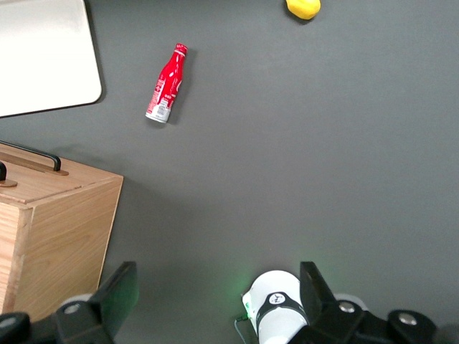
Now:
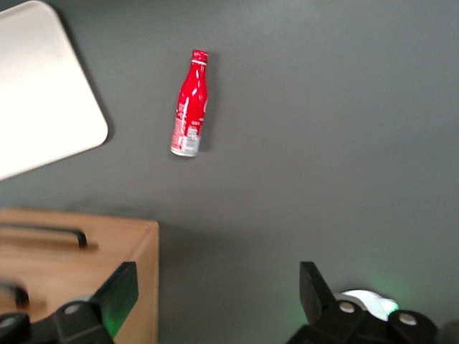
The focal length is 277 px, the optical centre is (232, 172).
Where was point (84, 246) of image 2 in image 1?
[58, 170]
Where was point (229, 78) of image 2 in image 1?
[202, 70]
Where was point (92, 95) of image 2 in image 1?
[95, 64]
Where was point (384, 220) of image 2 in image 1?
[311, 210]
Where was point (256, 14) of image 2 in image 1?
[229, 28]
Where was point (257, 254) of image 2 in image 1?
[200, 221]
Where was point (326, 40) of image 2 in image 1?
[278, 56]
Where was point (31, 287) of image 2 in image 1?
[9, 176]
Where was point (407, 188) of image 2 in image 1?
[332, 186]
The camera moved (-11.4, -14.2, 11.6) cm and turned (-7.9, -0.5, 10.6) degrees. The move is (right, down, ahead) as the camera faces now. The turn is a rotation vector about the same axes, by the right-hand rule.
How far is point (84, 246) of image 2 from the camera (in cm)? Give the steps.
Match in image 1: (58, 170)
Lens distortion: small
Without the rotation = (58, 170) rotated by (7.9, 0.5, -10.6) degrees = (60, 164)
Disparity in y = 164 − 246 = -82 px
Pixels from centre = 164 − 172 = -8 px
Depth = (focal length × move down − pixels from centre × move ahead) / disparity = (277 × (-14.2) − (-8) × 11.6) / (-82) = (-3933.4 − (-92.8)) / (-82) = -3840.6 / (-82) = 46.8 cm
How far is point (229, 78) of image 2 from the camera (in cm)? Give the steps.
Match in image 1: (202, 70)
Lens distortion: small
Without the rotation = (202, 70) rotated by (7.9, 0.5, -10.6) degrees = (180, 32)
Disparity in x = 180 − 229 = -49 px
Pixels from centre = 180 − 232 = -52 px
Depth = (focal length × move right − pixels from centre × move ahead) / disparity = (277 × (-11.4) − (-52) × 11.6) / (-49) = (-3157.8 − (-603.2)) / (-49) = -2554.6 / (-49) = 52.1 cm
